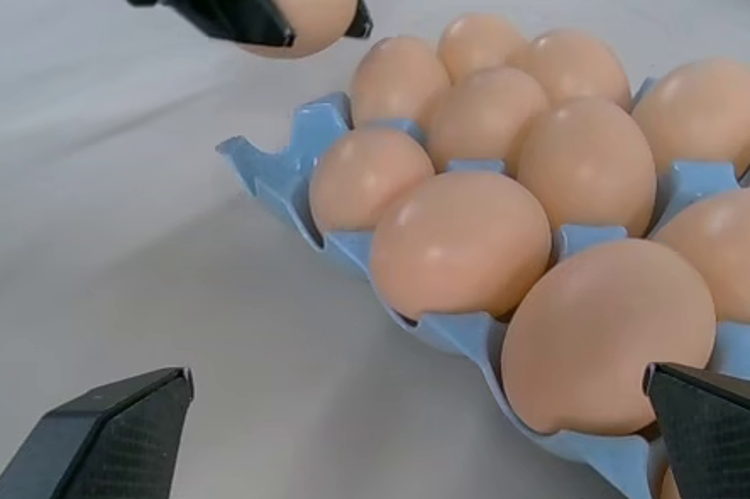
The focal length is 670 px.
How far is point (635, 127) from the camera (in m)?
0.18
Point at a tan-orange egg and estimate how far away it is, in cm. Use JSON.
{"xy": [463, 242], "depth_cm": 15.6}
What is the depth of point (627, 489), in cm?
12.6
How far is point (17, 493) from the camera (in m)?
0.06
